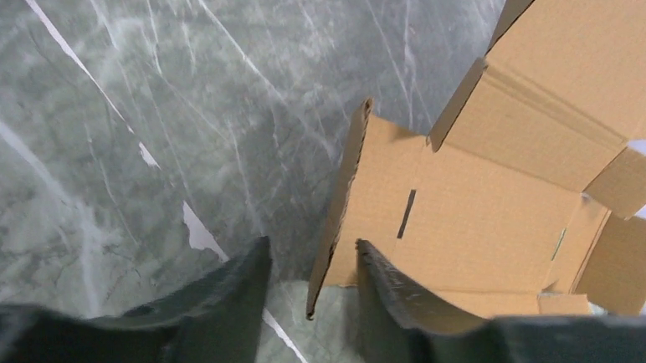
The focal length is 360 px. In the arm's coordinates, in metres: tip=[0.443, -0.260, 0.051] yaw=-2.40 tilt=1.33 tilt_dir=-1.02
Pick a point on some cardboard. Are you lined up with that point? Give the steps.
Cardboard: pixel (494, 207)
Spot straight below the gripper: (272, 258)
Error right in the image ≈ 0.137 m
Error up in the image ≈ 0.047 m
Image right, in the arm's axes = (cos(yaw), sin(yaw)) = (cos(-2.40), sin(-2.40)) = (-0.737, -0.675)
Image up, in the arm's axes = (-sin(yaw), cos(yaw)) = (0.675, -0.737)
Move = error right · image right + error up · image up = 0.137 · (-0.737, -0.675) + 0.047 · (0.675, -0.737) = (-0.069, -0.127) m
Target = tip + move = (0.443, -0.260) + (-0.069, -0.127) = (0.374, -0.387) m
Distance to move = √((-0.069)² + (-0.127)²) = 0.145 m
Lined up (within 0.02 m)? 0.145 ≥ 0.02, so no
